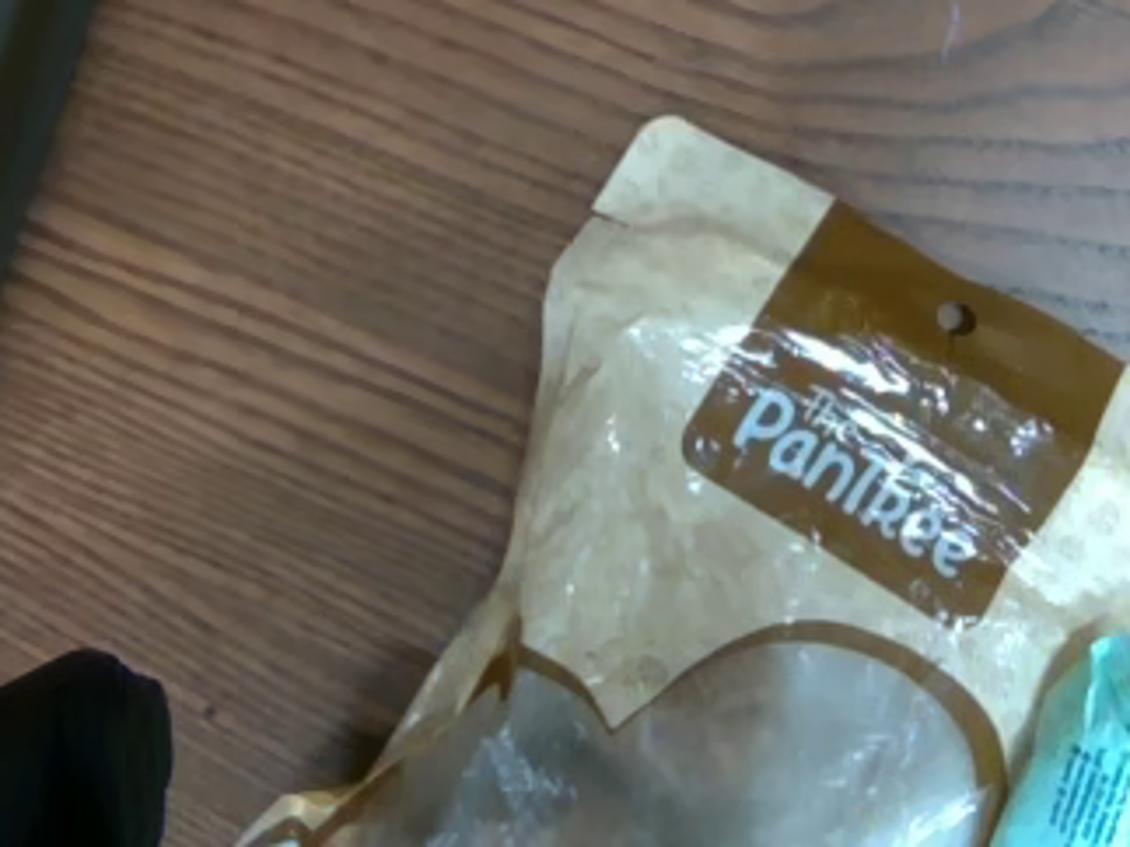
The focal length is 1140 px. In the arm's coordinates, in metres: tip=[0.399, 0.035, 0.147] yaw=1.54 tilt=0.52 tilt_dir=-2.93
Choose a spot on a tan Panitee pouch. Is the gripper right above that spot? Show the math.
Tan Panitee pouch: pixel (869, 491)
Going straight down, the gripper lands at: (771, 519)
Error right in the picture: about 0.019 m
Error up in the picture: about 0.006 m
Picture right, in the arm's axes = (cos(yaw), sin(yaw)) = (cos(1.54), sin(1.54)) = (0.031, 1.000)
Picture up, in the arm's axes = (-sin(yaw), cos(yaw)) = (-1.000, 0.031)
Move = error right * picture right + error up * picture up = 0.019 * (0.031, 1.000) + 0.006 * (-1.000, 0.031) = (-0.005, 0.019) m
Target = tip + move = (0.399, 0.035) + (-0.005, 0.019) = (0.394, 0.054) m
Distance to move = sqrt((-0.005)^2 + 0.019^2) = 0.01965 m
Lined up (within 0.02 m)? 0.01965 < 0.02, so yes
